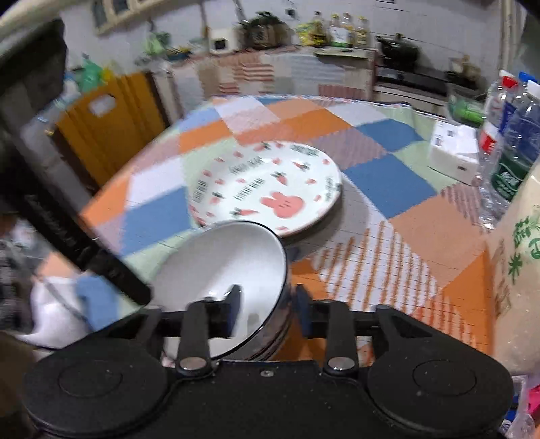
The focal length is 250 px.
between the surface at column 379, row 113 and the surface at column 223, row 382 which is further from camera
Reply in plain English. Of the surface at column 379, row 113 and the surface at column 223, row 382, the one sitting further away is the surface at column 379, row 113.
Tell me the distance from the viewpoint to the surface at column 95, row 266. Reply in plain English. The surface at column 95, row 266 appears at a camera distance of 11.4 centimetres.
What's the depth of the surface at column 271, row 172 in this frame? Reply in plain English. From the lens, the surface at column 271, row 172 is about 37.6 centimetres away.
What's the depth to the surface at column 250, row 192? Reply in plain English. The depth at the surface at column 250, row 192 is 35.2 centimetres.
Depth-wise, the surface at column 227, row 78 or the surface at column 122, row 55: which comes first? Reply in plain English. Depth-wise, of the surface at column 227, row 78 and the surface at column 122, row 55, the nearer is the surface at column 227, row 78.
